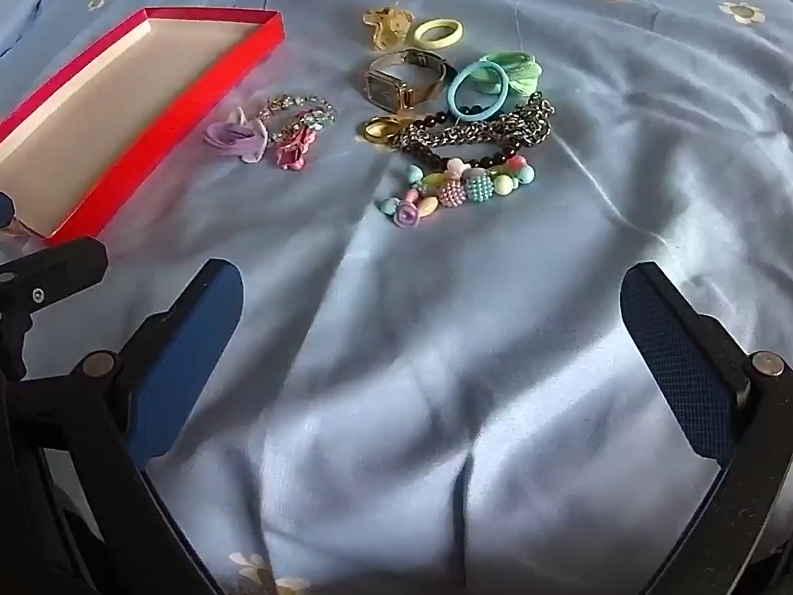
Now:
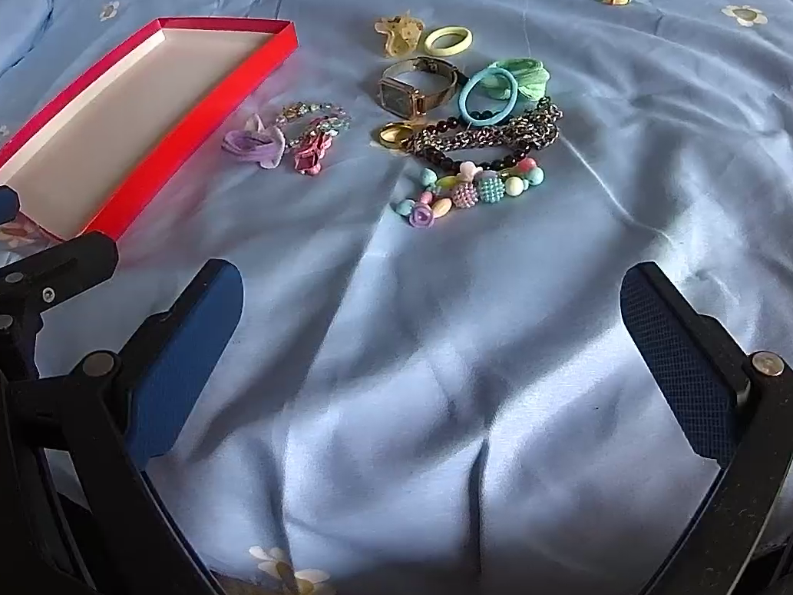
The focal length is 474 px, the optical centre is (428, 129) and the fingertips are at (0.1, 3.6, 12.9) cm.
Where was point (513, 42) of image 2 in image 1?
[505, 36]
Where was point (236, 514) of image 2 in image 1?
[214, 521]
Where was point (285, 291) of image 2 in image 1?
[265, 293]
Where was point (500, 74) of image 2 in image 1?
[491, 68]
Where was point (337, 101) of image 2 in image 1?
[323, 94]
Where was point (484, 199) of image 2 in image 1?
[472, 198]
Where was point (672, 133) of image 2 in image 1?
[669, 132]
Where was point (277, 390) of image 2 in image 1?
[254, 396]
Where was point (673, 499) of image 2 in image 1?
[669, 508]
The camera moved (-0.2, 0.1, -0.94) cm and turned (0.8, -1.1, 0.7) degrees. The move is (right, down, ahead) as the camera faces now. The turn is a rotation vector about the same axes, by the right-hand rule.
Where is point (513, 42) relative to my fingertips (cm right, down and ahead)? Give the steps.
Match in image 1: (505, 36)
Lens distortion: small
Without the rotation = (505, 36) rotated by (-0.8, 1.1, -0.7) degrees = (513, 42)
Parallax in x = 513 - 513 = 0 px, too small to triangulate
Depth ≈ 36.2 cm
Right of the camera ≈ 6.7 cm
Down from the camera ≈ -6.8 cm
From the fingertips = (right, down, depth) - fingertips = (6.7, -6.8, 36.2) - (0.1, 3.6, 12.9) = (6.6, -10.4, 23.3) cm
Between the fingers? no
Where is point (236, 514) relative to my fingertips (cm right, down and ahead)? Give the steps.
Match in image 1: (214, 521)
Lens distortion: too large to triangulate
Depth ≈ 12.4 cm
Right of the camera ≈ -7.3 cm
Down from the camera ≈ 14.7 cm
From the fingertips = (right, down, depth) - fingertips = (-7.3, 14.7, 12.4) - (0.1, 3.6, 12.9) = (-7.4, 11.1, -0.5) cm
Between the fingers? no
